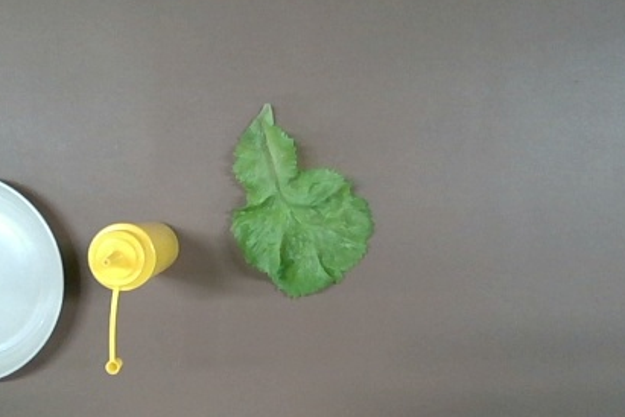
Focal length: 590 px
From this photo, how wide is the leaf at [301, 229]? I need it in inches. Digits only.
5.7
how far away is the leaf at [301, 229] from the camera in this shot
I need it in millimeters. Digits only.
530
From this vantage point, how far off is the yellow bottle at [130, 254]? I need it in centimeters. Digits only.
40.1
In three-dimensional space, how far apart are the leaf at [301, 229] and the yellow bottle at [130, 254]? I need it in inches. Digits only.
7.3
